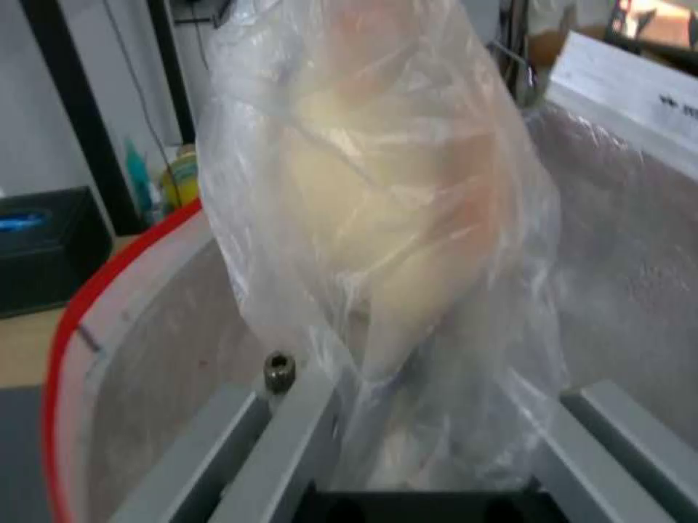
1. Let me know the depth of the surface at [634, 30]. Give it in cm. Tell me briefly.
From the viewpoint of this photo, the surface at [634, 30] is 91 cm away.
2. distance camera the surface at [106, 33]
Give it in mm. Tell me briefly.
In this image, the depth of the surface at [106, 33] is roughly 969 mm.
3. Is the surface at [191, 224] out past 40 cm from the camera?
nope
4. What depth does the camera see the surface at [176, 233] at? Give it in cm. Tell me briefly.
The surface at [176, 233] appears at a camera distance of 20 cm.
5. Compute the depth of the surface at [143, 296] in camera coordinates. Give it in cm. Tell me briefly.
From the lens, the surface at [143, 296] is about 19 cm away.
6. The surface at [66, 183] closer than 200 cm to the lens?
yep
